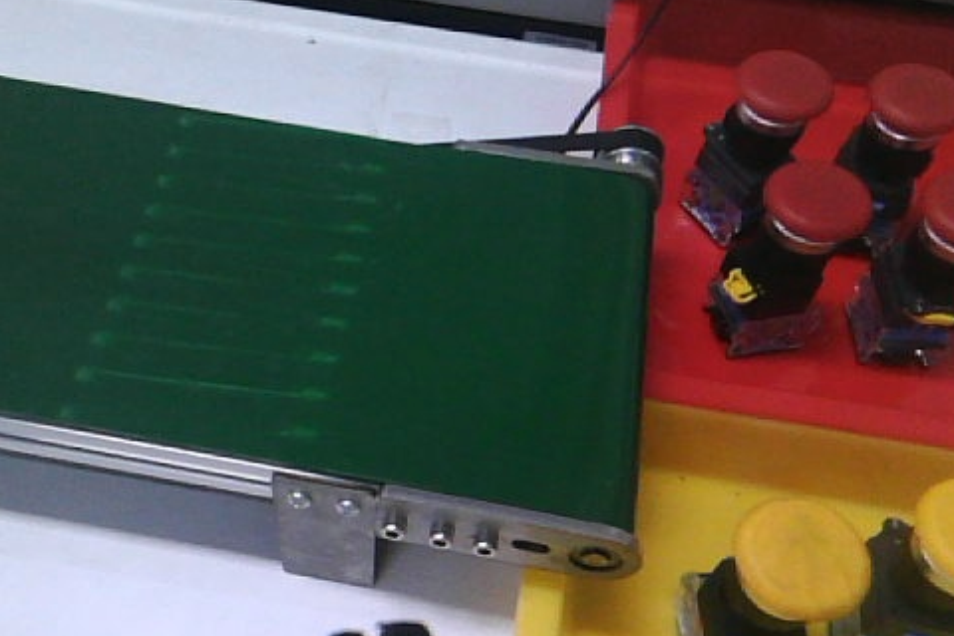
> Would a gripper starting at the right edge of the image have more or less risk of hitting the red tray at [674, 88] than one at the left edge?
More
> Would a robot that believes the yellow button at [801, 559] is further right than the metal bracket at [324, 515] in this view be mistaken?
No
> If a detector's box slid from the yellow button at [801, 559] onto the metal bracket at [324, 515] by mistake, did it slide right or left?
Left
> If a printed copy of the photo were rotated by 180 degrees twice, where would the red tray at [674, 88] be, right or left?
Right
